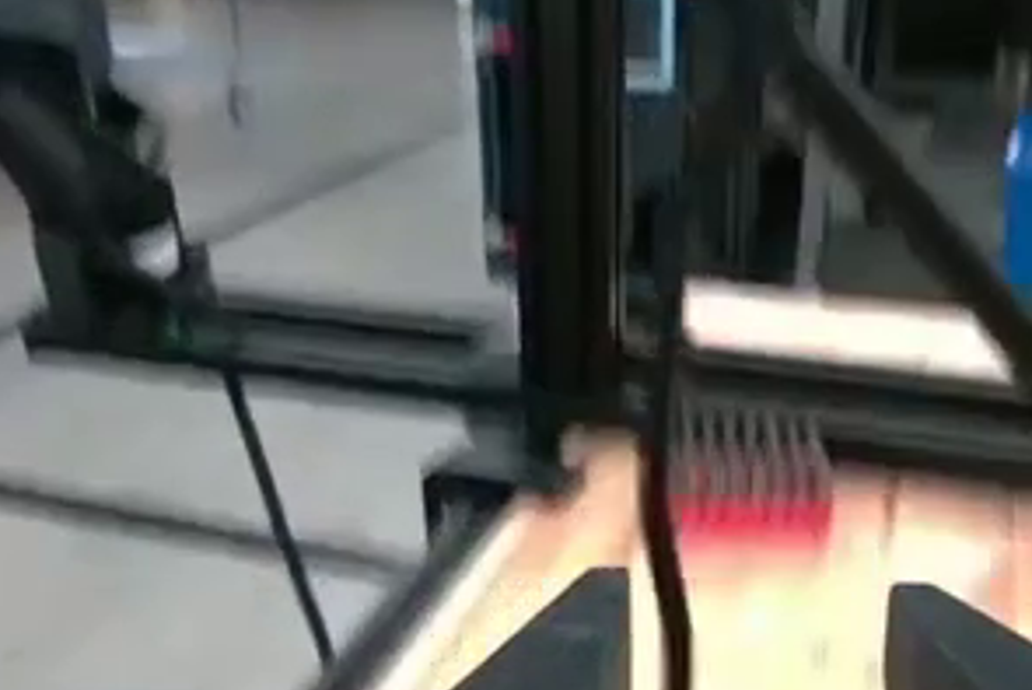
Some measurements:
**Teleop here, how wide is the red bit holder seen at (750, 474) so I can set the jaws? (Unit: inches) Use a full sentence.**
To fit around the red bit holder seen at (750, 474), the fingers should spread 2.3 in.

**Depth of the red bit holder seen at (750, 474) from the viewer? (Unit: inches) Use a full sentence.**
The estimated depth of the red bit holder seen at (750, 474) from the camera is 16.7 in.

